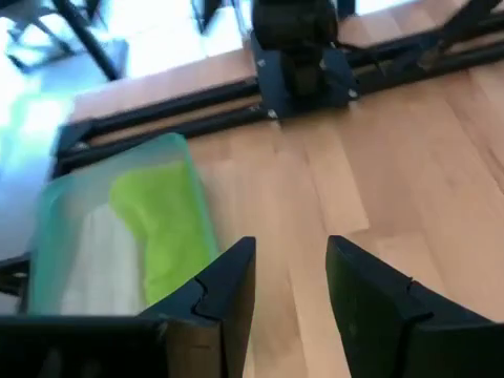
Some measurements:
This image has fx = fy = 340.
Input: In the wrist camera image, what side-to-side and up-down translation aligns the tool tip with the rolled light grey towel at pixel column 102, row 261?
Output: Left: 182 mm, then down: 138 mm
Input: How far apart are the jaw tips and the rolled lime green towel at pixel column 165, row 226?
Output: About 247 mm
Input: How far forward is the rolled light grey towel at pixel column 102, row 261, measured from the fingertips along where the gripper points?
Output: About 218 mm
